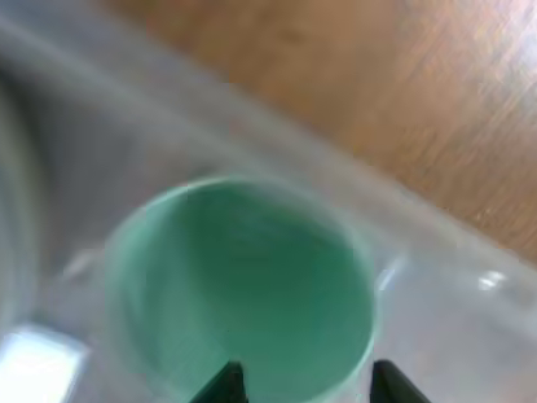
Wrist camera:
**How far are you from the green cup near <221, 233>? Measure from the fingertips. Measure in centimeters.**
10.6

